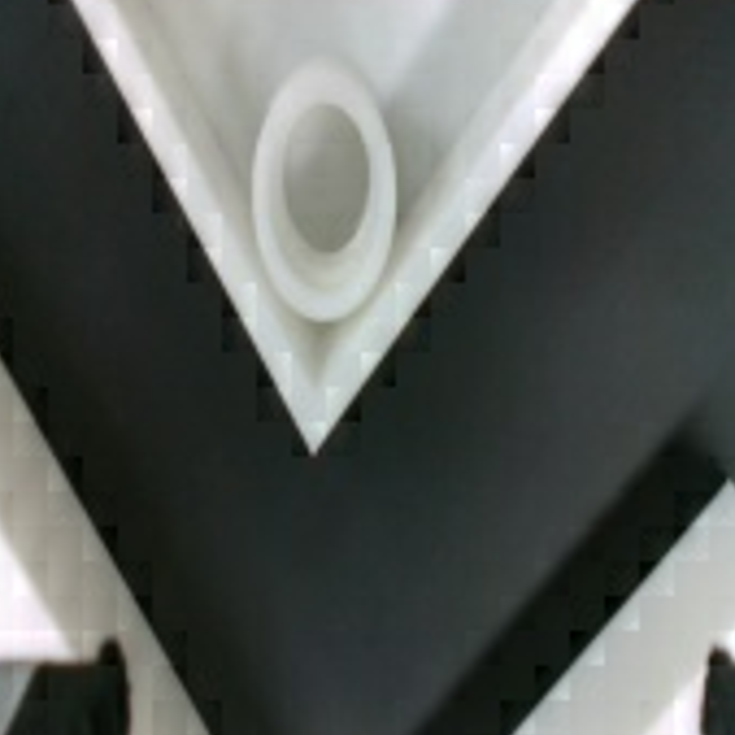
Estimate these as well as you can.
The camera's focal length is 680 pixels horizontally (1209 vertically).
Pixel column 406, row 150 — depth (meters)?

0.183m.

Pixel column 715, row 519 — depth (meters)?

0.199m.

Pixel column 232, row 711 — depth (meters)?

0.212m.

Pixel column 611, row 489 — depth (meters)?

0.203m.

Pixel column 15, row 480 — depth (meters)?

0.176m.

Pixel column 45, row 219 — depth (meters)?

0.183m.

